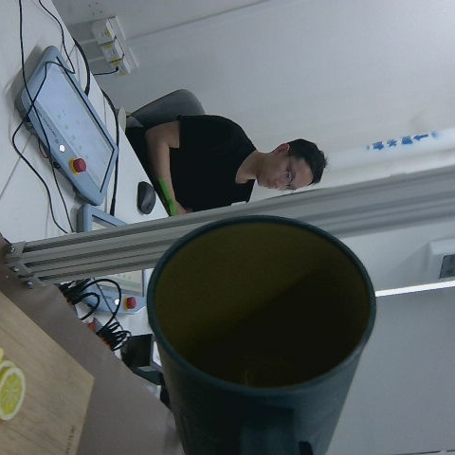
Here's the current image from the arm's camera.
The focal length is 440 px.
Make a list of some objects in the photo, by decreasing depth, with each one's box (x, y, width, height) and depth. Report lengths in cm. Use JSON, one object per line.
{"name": "white power socket", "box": [110, 55, 27, 21], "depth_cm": 234.8}
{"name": "white power socket", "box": [100, 38, 24, 24], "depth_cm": 228.1}
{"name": "white power socket", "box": [91, 17, 27, 28], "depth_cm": 221.9}
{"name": "black office chair", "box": [126, 89, 79, 39], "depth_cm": 167.7}
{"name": "black computer mouse", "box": [136, 181, 20, 33], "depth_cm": 131.5}

